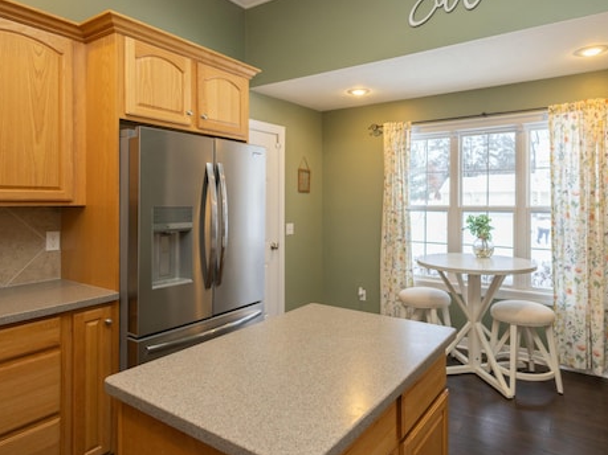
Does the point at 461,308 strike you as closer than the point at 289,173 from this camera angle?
Yes

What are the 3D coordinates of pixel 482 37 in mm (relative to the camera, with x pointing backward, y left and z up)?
(-2517, -1108, 1173)

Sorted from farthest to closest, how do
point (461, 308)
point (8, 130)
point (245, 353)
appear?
point (461, 308) > point (8, 130) > point (245, 353)

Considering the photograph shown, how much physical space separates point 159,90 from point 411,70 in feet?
6.12

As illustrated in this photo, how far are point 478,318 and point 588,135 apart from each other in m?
1.66

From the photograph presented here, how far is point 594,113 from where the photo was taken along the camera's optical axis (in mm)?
3086

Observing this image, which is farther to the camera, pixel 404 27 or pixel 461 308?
pixel 461 308

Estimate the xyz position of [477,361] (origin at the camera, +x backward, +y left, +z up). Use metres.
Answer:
(-3.21, -1.39, -1.07)

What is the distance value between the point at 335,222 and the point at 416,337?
316 cm

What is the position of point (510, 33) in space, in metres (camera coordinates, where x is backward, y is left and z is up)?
(-2.43, -1.24, 1.16)

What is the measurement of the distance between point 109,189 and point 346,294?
2.83 metres

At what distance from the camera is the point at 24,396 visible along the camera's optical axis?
189 centimetres

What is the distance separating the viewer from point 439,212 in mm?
4012

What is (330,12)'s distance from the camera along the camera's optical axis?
3.17m

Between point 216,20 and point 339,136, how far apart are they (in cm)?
168

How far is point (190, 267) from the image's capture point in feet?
7.90

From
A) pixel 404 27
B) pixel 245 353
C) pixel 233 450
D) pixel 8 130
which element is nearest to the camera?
pixel 233 450

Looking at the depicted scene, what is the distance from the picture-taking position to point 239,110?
2.86 m

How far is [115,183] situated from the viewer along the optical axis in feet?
7.19

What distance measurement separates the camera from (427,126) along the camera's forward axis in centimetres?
396

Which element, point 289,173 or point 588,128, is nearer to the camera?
point 588,128

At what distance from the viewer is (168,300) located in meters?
2.29

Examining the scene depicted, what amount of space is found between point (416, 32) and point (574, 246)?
6.80ft
